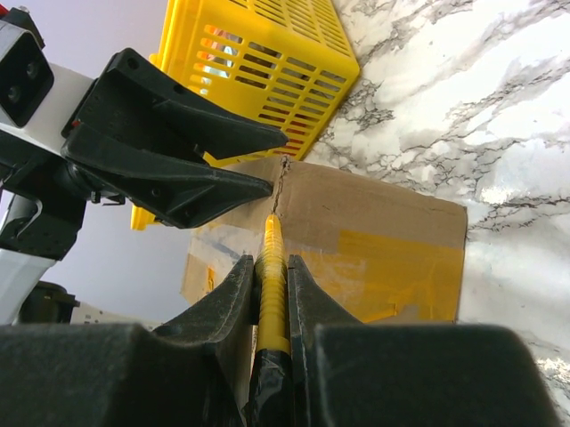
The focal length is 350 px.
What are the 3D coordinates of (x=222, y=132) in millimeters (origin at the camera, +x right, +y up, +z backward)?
(-46, 59, -247)

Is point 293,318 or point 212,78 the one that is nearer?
point 293,318

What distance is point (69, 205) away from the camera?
0.305 meters

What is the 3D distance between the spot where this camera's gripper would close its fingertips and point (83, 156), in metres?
0.133

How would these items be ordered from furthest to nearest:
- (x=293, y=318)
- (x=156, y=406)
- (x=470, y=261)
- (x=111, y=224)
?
(x=111, y=224) > (x=470, y=261) > (x=293, y=318) > (x=156, y=406)

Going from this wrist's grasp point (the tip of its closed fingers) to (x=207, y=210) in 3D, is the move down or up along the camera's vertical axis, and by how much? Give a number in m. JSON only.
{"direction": "up", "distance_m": 0.023}

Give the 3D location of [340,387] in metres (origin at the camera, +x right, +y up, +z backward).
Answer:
(0.005, -0.016, -0.032)

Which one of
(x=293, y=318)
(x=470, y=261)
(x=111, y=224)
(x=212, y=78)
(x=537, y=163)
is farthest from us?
(x=111, y=224)

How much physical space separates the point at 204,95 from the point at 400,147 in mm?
240

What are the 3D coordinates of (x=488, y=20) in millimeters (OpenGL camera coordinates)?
(176, 171, -303)

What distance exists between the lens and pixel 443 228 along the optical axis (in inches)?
11.23

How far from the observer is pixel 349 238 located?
248 millimetres

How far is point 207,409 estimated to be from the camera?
0.201 ft

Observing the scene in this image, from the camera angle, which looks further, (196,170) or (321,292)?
(196,170)

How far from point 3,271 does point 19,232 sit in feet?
0.265

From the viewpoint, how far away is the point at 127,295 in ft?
2.916

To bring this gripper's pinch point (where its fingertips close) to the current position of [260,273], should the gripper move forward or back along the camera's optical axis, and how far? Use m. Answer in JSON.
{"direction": "back", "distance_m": 0.020}

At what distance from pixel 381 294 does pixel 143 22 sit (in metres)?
0.802

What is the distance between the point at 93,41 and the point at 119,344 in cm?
89.4

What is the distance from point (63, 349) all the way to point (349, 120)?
47.9cm

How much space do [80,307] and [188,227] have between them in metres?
0.384

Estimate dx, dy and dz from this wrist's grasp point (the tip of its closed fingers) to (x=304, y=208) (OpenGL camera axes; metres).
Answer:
(0.017, 0.024, -0.083)

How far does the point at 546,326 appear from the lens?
0.234 meters

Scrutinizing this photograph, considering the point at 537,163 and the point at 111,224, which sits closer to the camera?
the point at 537,163

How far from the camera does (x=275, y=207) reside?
0.738 ft

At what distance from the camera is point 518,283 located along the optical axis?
0.253 metres

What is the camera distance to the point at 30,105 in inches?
8.11
